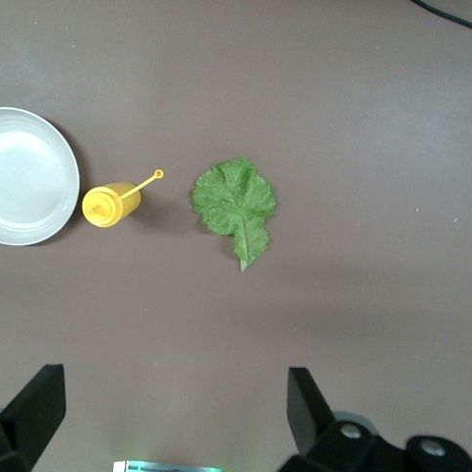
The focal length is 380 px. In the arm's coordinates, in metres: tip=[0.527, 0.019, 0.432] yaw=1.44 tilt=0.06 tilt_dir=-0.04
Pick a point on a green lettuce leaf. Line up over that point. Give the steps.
Green lettuce leaf: at (234, 205)
Where the gripper would land: (193, 227)
Error right in the picture ≈ 0.062 m
Error up in the picture ≈ 0.035 m
Picture right, in the arm's axes = (cos(yaw), sin(yaw)) = (cos(1.44), sin(1.44)) = (0.130, 0.991)
Picture up, in the arm's axes = (-sin(yaw), cos(yaw)) = (-0.991, 0.130)
Move = error right × picture right + error up × picture up = 0.062 × (0.130, 0.991) + 0.035 × (-0.991, 0.130) = (-0.027, 0.066) m
Goal = tip + move = (0.527, 0.019) + (-0.027, 0.066) = (0.500, 0.085) m
Distance to move = √((-0.027)² + 0.066²) = 0.071 m
Lined up to begin with (within 0.02 m)? 0.071 ≥ 0.02, so no
